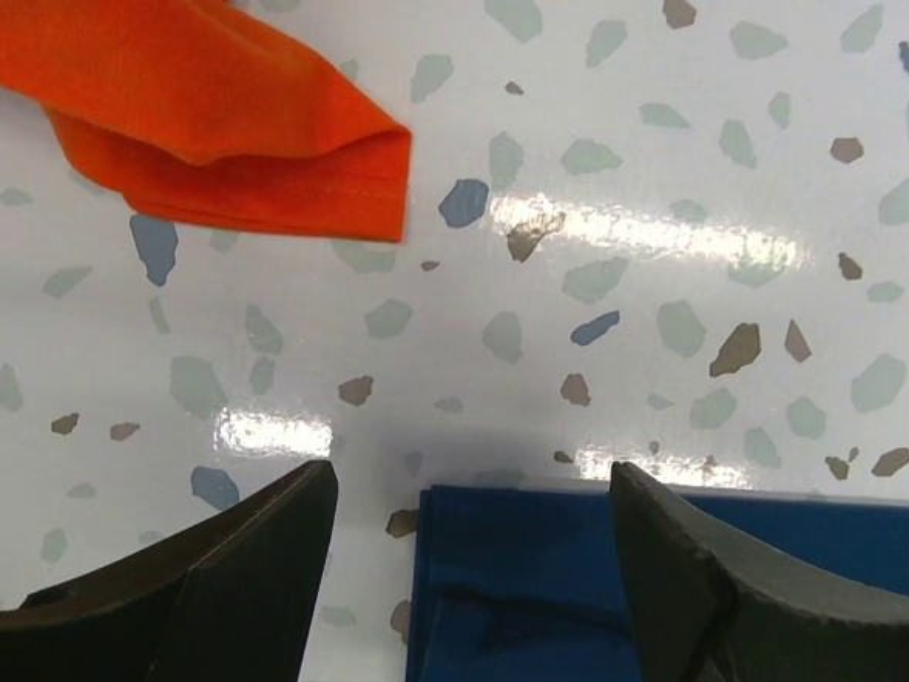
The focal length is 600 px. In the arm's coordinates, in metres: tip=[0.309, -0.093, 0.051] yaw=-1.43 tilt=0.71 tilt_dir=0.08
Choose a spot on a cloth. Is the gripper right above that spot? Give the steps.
Cloth: pixel (196, 111)
Going straight down, the gripper lands at: (468, 438)
Gap right in the image ≈ -0.054 m
Gap up in the image ≈ 0.079 m
Image right, in the arm's axes = (cos(yaw), sin(yaw)) = (cos(-1.43), sin(-1.43)) = (0.140, -0.990)
Image up, in the arm's axes = (-sin(yaw), cos(yaw)) = (0.990, 0.140)
Move = gap right × image right + gap up × image up = -0.054 × (0.140, -0.990) + 0.079 × (0.990, 0.140) = (0.071, 0.065) m
New position = tip + move = (0.309, -0.093) + (0.071, 0.065) = (0.380, -0.028) m
Length of the move = √(0.071² + 0.065²) = 0.096 m
Lined up (within 0.02 m)? 0.096 ≥ 0.02, so no
